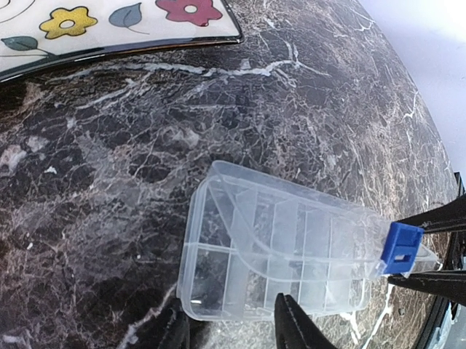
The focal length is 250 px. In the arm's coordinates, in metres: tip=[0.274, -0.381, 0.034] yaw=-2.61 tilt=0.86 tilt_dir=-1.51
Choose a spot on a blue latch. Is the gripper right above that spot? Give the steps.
Blue latch: pixel (405, 238)
Going straight down, the gripper lands at: (212, 300)
Gap right in the image ≈ 0.045 m
Gap up in the image ≈ 0.023 m
Image right, in the arm's axes = (cos(yaw), sin(yaw)) = (cos(-2.61), sin(-2.61)) = (-0.862, -0.507)
Image up, in the arm's axes = (-sin(yaw), cos(yaw)) = (0.507, -0.862)
Move = gap right × image right + gap up × image up = 0.045 × (-0.862, -0.507) + 0.023 × (0.507, -0.862) = (-0.027, -0.043) m
Target = tip + move = (0.274, -0.381) + (-0.027, -0.043) = (0.247, -0.424) m
Distance to move = √((-0.027)² + (-0.043)²) = 0.051 m
Lined up (within 0.02 m)? 0.051 ≥ 0.02, so no
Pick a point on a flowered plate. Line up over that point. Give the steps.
Flowered plate: pixel (44, 33)
Going straight down, the gripper lands at: (212, 300)
Gap right in the image ≈ -0.106 m
Gap up in the image ≈ 0.127 m
Image right, in the arm's axes = (cos(yaw), sin(yaw)) = (cos(-2.61), sin(-2.61)) = (-0.862, -0.507)
Image up, in the arm's axes = (-sin(yaw), cos(yaw)) = (0.507, -0.862)
Move = gap right × image right + gap up × image up = -0.106 × (-0.862, -0.507) + 0.127 × (0.507, -0.862) = (0.156, -0.056) m
Target = tip + move = (0.274, -0.381) + (0.156, -0.056) = (0.430, -0.437) m
Distance to move = √(0.156² + (-0.056)²) = 0.166 m
Lined up before the move (within 0.02 m)? 0.166 ≥ 0.02, so no
